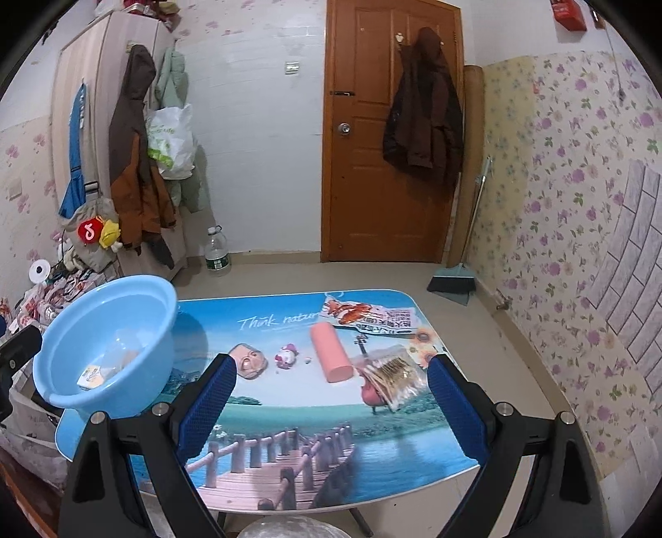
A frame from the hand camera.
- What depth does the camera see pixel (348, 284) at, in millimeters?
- 1548 mm.
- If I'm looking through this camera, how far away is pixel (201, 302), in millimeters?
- 434 mm.
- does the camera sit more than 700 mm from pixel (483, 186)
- Yes.
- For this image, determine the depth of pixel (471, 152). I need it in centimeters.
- 124.2 cm.
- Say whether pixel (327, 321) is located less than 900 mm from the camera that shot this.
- Yes.
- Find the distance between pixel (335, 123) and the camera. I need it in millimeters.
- 1289 mm.
